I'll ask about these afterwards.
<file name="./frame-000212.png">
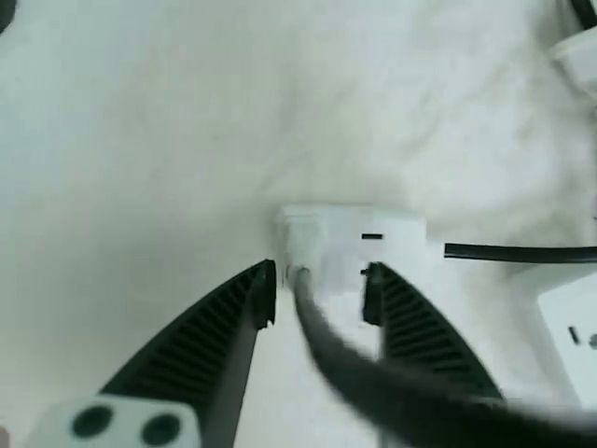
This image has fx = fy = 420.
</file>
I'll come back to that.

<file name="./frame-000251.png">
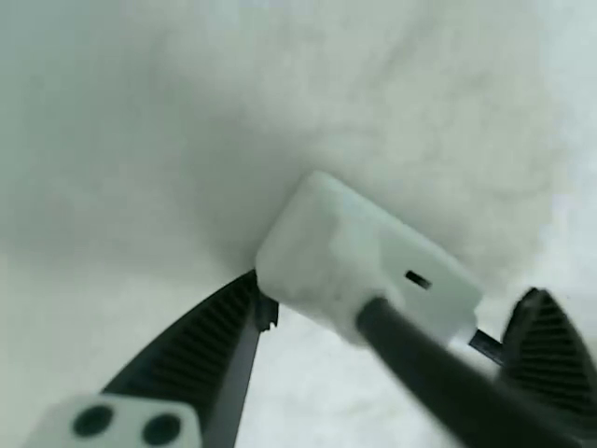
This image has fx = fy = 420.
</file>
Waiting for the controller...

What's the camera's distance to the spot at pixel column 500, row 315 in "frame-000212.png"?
About 15.5 centimeters from the camera.

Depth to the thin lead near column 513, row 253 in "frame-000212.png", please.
That's 15.1 centimeters.

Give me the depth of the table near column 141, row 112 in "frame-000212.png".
14.4 centimeters from the camera.

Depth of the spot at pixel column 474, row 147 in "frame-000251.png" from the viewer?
9.9 centimeters.

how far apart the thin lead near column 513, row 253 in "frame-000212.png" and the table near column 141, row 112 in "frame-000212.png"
The distance is about 13.9 centimeters.

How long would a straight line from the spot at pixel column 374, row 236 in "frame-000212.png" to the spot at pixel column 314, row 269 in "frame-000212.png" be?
It comes to 2.4 centimeters.

